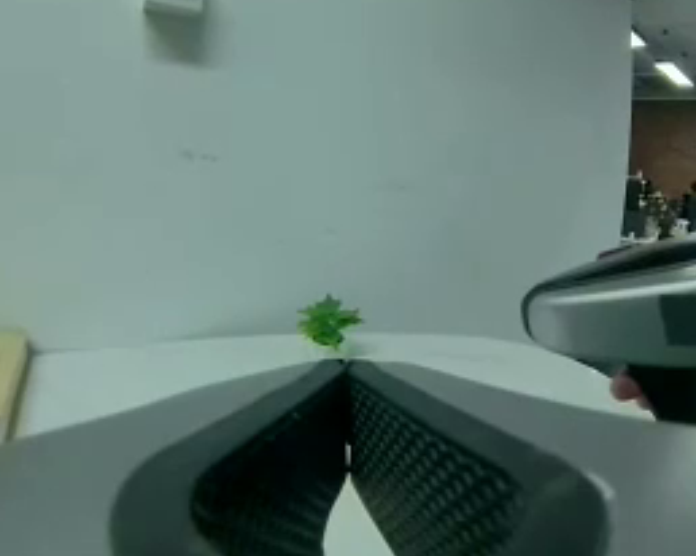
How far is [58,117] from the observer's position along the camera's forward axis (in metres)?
0.483

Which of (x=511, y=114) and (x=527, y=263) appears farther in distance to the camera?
(x=527, y=263)

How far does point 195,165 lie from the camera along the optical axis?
61.7 cm

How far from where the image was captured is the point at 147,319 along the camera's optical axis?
2.148ft

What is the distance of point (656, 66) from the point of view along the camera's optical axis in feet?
10.808

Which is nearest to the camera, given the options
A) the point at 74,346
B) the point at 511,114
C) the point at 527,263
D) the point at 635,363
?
the point at 635,363

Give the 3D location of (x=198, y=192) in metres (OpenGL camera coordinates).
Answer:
(-0.246, 0.132, -0.635)

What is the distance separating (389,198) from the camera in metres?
0.853

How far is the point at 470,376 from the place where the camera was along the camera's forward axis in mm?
655

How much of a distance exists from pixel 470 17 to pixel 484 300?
772mm

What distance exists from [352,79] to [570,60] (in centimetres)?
91.4

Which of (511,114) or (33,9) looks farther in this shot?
(511,114)

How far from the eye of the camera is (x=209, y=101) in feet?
1.944

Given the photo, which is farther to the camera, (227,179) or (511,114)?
(511,114)

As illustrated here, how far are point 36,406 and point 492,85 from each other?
3.729 ft

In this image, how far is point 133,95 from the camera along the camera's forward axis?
530 millimetres

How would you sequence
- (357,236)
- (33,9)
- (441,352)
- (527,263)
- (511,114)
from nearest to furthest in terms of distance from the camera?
(33,9)
(441,352)
(357,236)
(511,114)
(527,263)

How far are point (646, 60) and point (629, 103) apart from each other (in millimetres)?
3119

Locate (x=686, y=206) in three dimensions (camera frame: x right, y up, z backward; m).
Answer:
(2.698, 0.423, -2.668)

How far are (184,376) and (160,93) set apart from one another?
43.3 centimetres

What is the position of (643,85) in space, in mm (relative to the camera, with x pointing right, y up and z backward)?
(3575, 2111, -3825)

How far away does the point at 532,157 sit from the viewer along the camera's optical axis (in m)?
1.117

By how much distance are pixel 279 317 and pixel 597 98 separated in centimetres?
139.2
